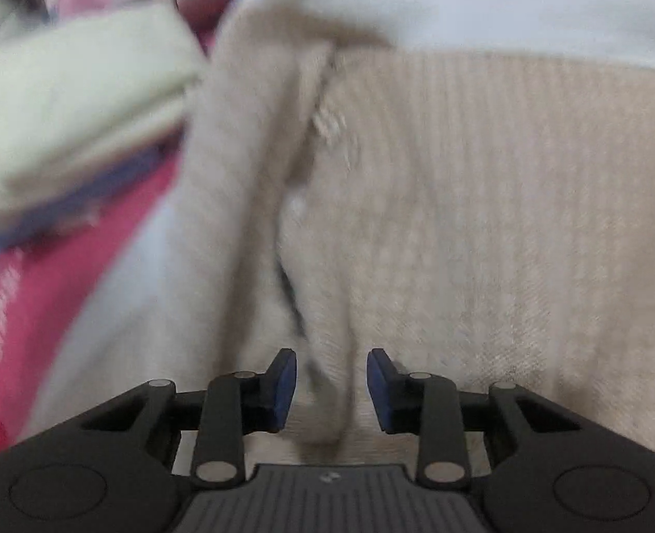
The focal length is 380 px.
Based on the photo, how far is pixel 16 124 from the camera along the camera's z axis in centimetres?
27.7

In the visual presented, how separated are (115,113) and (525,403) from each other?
1.191 feet

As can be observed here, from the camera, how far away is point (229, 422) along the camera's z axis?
73 millimetres

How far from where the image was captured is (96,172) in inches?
11.50

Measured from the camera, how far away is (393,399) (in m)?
0.093

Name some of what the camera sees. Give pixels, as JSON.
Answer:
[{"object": "beige ribbed garment", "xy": [504, 236]}]

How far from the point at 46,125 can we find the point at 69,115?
0.026 m

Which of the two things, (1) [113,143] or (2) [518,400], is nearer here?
(2) [518,400]

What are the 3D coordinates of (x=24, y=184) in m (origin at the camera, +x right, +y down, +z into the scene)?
(-0.280, -0.076, 0.270)

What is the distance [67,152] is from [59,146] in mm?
14

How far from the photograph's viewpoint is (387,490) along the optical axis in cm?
5.3

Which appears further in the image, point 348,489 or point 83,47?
point 83,47

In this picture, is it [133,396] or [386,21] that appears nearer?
[133,396]

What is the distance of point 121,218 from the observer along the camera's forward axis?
315mm

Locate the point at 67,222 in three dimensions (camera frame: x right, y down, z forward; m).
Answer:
(-0.266, -0.045, 0.329)

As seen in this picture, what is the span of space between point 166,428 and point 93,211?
1.073 ft

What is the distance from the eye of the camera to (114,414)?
0.074 metres

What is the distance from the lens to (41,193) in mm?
274
